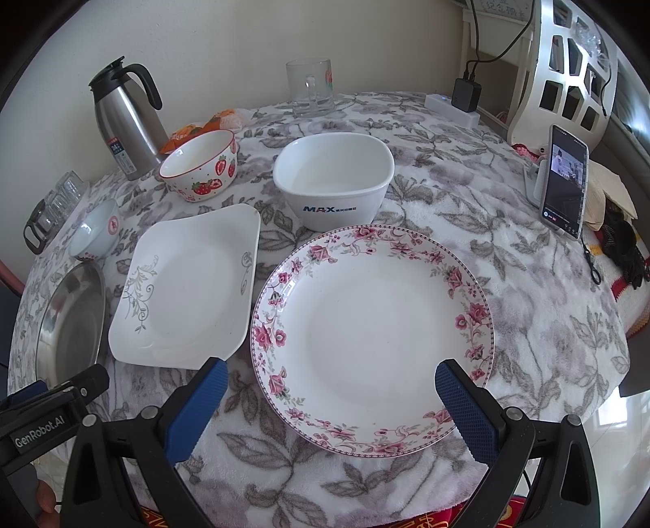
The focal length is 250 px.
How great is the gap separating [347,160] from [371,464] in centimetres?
28.6

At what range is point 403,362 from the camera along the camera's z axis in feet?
0.575

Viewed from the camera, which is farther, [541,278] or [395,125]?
[395,125]

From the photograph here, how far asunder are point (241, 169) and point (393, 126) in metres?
0.253

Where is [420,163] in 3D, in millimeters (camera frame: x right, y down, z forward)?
(121, -163, 288)

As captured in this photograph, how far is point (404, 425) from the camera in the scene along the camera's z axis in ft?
0.483

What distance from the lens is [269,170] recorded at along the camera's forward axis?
1.002 feet

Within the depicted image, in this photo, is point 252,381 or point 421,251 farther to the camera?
point 421,251

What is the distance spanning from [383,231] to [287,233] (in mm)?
98

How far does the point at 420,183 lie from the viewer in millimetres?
268

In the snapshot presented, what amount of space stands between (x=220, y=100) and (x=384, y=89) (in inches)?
15.74

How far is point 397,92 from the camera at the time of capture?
1.453 ft

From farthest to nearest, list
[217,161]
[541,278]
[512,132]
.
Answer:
[512,132] > [217,161] > [541,278]

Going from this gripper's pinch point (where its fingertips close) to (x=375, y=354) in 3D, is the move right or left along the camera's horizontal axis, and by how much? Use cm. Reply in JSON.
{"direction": "right", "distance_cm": 3.4}

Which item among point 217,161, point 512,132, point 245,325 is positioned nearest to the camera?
point 245,325

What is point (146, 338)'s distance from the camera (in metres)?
0.192

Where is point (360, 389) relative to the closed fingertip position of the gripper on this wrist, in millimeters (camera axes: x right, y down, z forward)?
(21, 38, 40)

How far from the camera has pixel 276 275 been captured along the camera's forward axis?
0.626 ft

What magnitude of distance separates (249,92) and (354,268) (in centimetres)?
53.2

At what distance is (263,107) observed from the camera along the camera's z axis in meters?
0.438

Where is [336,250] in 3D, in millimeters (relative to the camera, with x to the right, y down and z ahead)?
(6, -31, 213)

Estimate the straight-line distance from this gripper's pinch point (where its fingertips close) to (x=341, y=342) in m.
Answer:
0.059

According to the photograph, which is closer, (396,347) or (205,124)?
(396,347)

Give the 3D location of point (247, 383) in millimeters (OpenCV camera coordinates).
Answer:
(-65, 76, 178)

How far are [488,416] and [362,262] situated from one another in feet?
0.551

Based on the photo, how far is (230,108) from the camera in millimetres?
452

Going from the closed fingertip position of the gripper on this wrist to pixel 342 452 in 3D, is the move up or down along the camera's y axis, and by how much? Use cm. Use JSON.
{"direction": "down", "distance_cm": 6.4}
